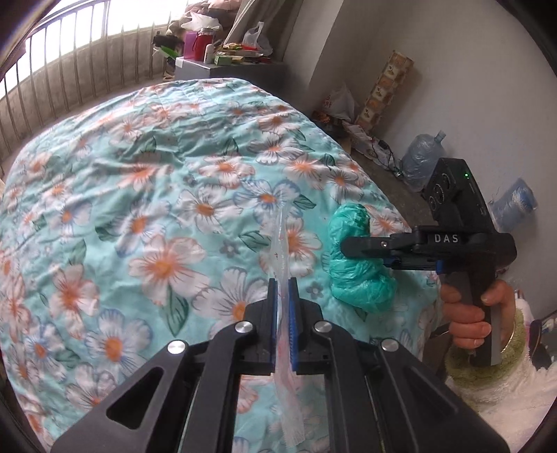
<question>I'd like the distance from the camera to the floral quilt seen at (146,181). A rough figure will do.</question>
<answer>approximately 8 inches</answer>
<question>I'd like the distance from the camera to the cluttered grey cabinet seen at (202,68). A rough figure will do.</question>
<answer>approximately 29 inches</answer>
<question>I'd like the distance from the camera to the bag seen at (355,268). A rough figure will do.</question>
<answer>approximately 7 inches</answer>
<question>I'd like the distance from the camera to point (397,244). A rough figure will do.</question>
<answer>approximately 6 inches</answer>
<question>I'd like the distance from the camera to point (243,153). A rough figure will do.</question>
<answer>approximately 11 inches</answer>
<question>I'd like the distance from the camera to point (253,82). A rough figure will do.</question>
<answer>approximately 38 inches</answer>
